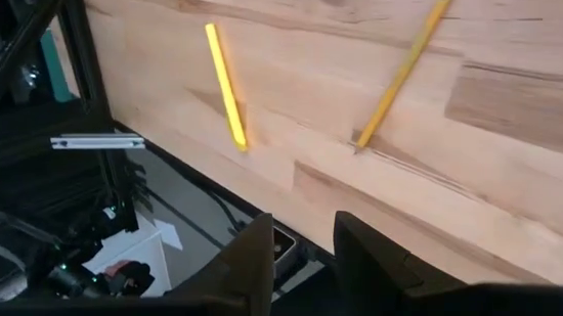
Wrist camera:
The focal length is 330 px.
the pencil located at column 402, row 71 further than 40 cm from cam No.
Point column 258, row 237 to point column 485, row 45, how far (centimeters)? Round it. I get 19 cm.
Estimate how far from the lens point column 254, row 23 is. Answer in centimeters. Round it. I'd estimate 30 cm.
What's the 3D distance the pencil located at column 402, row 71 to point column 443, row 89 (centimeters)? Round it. ~3 cm
